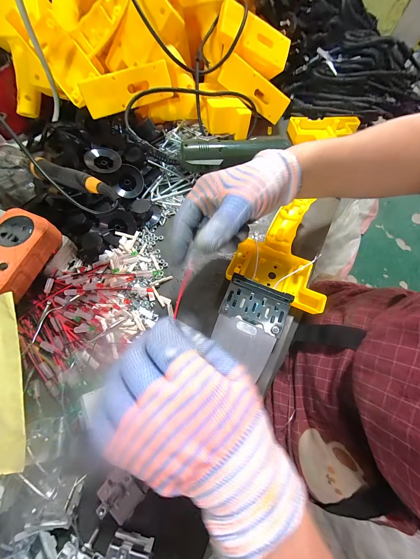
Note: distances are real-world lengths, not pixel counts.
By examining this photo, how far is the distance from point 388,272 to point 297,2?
122.2 centimetres

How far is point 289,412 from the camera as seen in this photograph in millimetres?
340

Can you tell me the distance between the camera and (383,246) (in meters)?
1.228

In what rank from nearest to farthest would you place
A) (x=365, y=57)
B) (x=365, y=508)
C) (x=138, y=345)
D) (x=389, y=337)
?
(x=138, y=345) < (x=389, y=337) < (x=365, y=508) < (x=365, y=57)

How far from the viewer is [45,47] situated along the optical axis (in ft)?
1.103

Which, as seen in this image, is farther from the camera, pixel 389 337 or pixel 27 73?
pixel 27 73

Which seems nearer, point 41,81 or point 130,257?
point 130,257

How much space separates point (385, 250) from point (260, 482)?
1.478 metres

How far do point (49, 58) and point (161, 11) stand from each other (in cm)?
18.6

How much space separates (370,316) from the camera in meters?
0.304

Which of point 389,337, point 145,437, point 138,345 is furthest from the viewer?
point 389,337

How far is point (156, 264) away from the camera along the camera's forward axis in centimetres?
30.7

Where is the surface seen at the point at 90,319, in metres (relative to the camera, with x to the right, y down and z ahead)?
(-0.142, 0.047, 0.264)

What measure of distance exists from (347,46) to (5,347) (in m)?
0.696

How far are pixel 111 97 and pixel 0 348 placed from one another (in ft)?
1.132

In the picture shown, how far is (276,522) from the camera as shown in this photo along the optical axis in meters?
0.118

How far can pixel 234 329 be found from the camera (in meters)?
0.258

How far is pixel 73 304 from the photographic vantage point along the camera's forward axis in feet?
0.898

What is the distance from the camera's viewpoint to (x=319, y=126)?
43.0 cm

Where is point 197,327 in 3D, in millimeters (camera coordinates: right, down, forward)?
(-15, 60, 280)

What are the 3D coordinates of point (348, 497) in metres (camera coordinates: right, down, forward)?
(0.177, 0.279, 0.283)

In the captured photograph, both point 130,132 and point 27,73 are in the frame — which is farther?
point 27,73

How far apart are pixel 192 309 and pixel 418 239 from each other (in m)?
1.498
